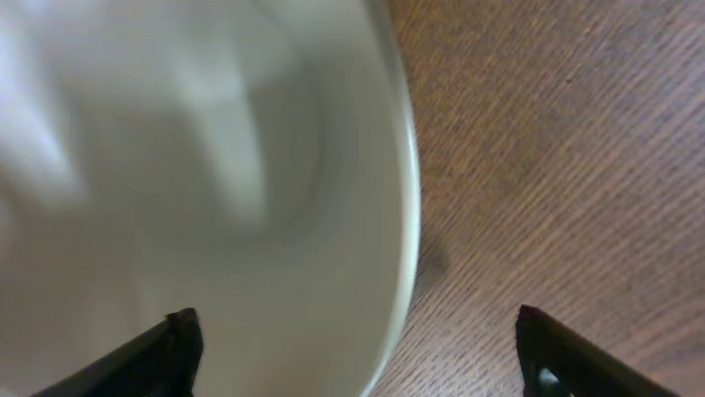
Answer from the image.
Where along the depth axis is the point at [620, 349], counting from the camera? A rough figure will do. Tell me briefly.
The camera is 0.12m from the point at [620, 349].
Does the gap between the lens and the point at [670, 231] exceed 0.06m? True or false?
true
What is the distance between the camera and the point at [144, 77]? A rough figure will do. Tell me briefly.
Around 0.13m.
What's the distance to the point at [454, 269] from the camera position? A rough figure will do. Tell me briefly.
0.13m or so.
